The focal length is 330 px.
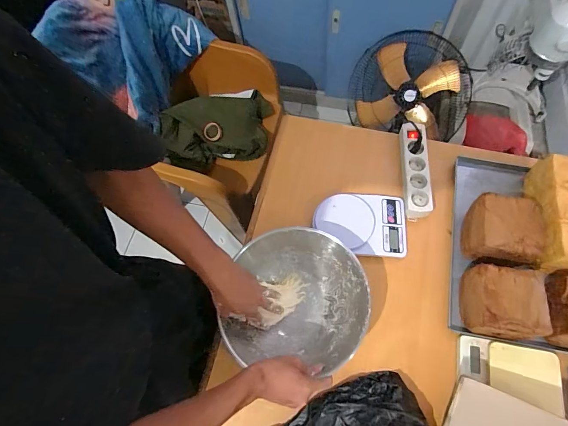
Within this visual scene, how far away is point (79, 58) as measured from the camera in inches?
39.65

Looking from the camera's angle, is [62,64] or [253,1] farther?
[253,1]

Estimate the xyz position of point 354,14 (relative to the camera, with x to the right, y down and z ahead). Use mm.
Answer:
(290, -800, 1322)

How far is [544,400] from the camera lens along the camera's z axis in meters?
0.519

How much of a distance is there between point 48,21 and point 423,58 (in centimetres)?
120.2

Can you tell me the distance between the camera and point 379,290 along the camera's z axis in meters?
0.666

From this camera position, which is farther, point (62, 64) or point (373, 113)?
point (373, 113)

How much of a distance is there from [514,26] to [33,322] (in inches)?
66.36

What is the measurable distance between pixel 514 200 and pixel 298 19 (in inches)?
46.84

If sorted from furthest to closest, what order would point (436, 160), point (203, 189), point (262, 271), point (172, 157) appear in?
point (172, 157) → point (203, 189) → point (436, 160) → point (262, 271)

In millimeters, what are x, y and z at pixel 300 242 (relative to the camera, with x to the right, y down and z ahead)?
(35, 57, 636)

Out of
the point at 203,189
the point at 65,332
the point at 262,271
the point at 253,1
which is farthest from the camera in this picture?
the point at 253,1

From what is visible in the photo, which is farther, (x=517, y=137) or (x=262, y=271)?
(x=517, y=137)

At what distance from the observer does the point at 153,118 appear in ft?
3.633

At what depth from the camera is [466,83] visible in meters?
1.324

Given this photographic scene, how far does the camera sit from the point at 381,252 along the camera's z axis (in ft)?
2.195

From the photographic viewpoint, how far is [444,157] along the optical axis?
0.747m

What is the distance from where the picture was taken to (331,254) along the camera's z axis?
0.636m

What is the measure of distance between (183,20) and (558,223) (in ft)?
3.834

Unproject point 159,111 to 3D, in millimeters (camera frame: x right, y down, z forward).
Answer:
(-391, -326, 1110)

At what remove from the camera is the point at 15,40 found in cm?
95.3

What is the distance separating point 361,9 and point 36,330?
4.632 ft

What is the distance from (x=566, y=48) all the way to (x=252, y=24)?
3.797ft
